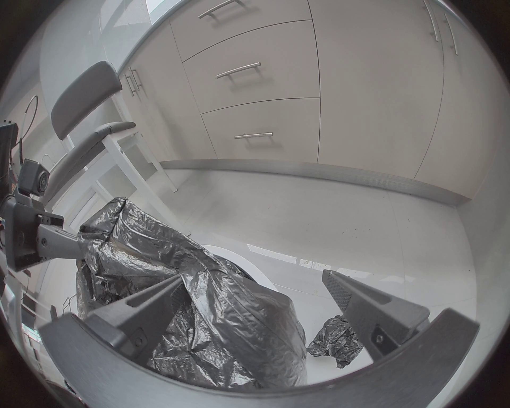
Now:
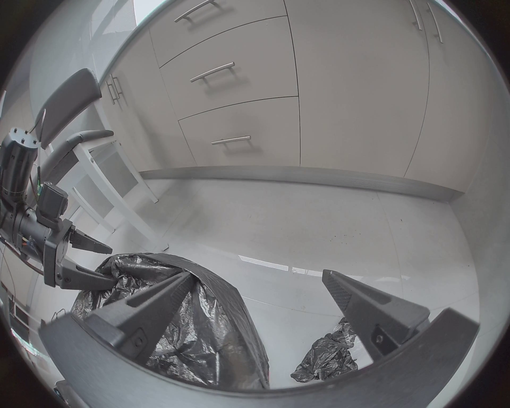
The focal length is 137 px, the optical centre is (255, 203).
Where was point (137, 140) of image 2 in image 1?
[157, 131]
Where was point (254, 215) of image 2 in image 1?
[272, 207]
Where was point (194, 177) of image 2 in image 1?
[212, 169]
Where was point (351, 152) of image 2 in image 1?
[367, 153]
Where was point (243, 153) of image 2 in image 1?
[263, 148]
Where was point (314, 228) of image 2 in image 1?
[328, 222]
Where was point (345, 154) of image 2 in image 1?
[361, 155]
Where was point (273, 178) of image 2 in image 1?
[290, 172]
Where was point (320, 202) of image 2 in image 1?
[334, 198]
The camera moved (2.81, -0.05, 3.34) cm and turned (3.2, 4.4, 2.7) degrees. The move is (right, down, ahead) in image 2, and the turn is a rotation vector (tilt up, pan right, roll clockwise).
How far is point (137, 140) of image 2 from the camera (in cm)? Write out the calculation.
Match in image 1: (157, 131)
Lens distortion: too large to triangulate
Depth: about 59.0 cm
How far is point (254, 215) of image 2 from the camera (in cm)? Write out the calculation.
Match in image 1: (272, 207)
Lens distortion: small
Corrected for the turn = (272, 207) rotated by (-3.2, -4.4, -2.7) degrees = (262, 214)
Shift in x = 262 - 254 = 8 px, too small to triangulate
Depth: about 47.7 cm
